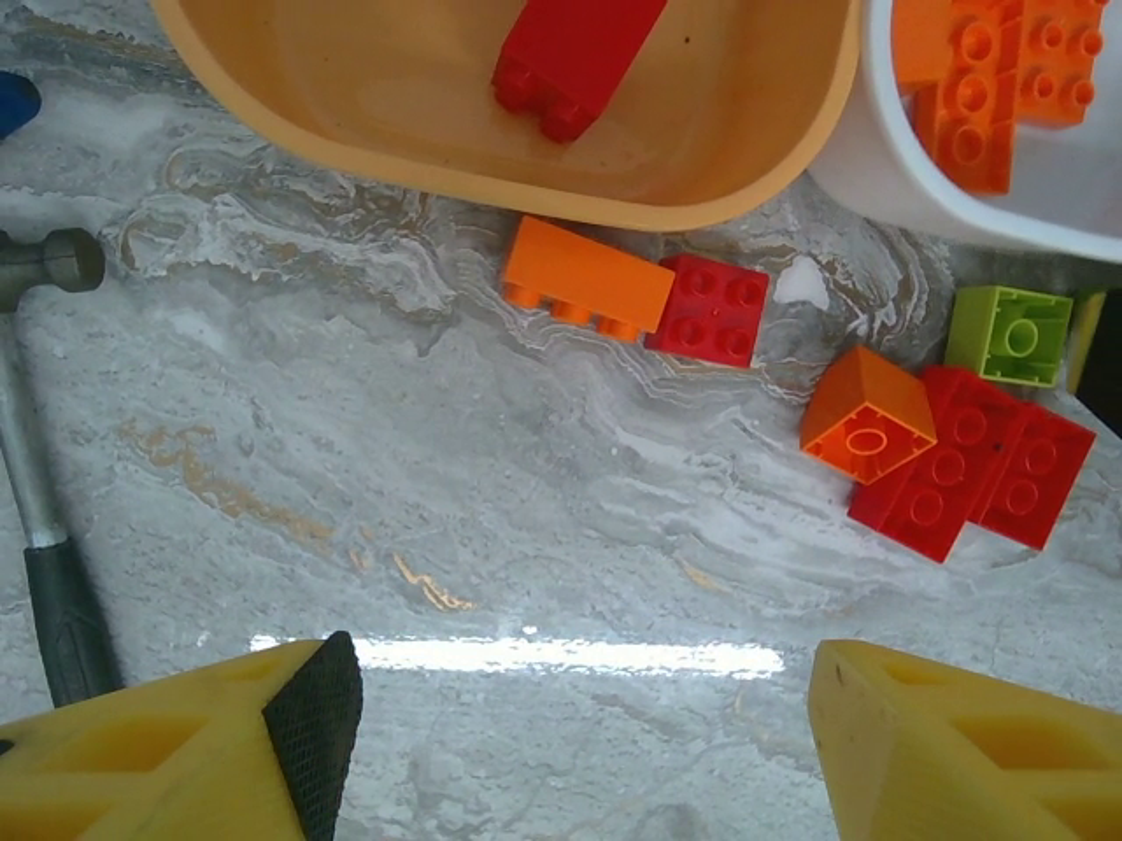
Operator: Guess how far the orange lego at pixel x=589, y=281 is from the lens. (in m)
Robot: Somewhere near 0.198 m.
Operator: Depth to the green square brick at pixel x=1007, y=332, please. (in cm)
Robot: Looks like 23.5 cm.
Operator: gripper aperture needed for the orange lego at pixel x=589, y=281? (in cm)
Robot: Roughly 2.4 cm.
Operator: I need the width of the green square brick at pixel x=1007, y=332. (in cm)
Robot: Somewhere near 3.7 cm.
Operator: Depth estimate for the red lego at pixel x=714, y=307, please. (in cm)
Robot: Close to 22.0 cm.
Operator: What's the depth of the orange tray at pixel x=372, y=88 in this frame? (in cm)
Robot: 20.5 cm.
